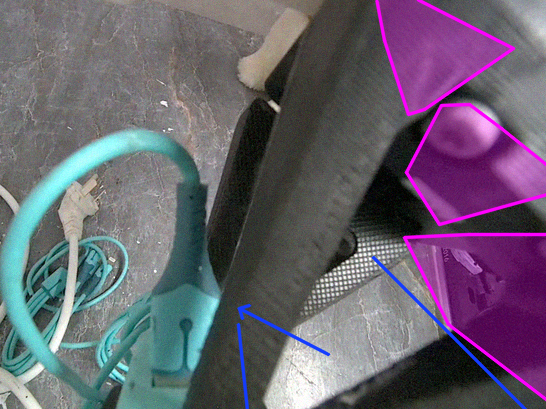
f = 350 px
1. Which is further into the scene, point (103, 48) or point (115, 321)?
point (103, 48)
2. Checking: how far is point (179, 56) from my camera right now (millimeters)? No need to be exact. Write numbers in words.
four hundred forty-seven millimetres
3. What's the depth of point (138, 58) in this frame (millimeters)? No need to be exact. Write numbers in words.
four hundred nineteen millimetres
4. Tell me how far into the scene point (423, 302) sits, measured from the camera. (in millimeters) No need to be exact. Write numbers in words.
three hundred eighty-nine millimetres
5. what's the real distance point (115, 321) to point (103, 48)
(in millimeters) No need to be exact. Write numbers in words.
three hundred twenty-four millimetres
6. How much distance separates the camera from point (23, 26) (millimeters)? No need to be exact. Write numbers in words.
three hundred seventy-eight millimetres
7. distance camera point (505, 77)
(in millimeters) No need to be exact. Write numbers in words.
forty-seven millimetres
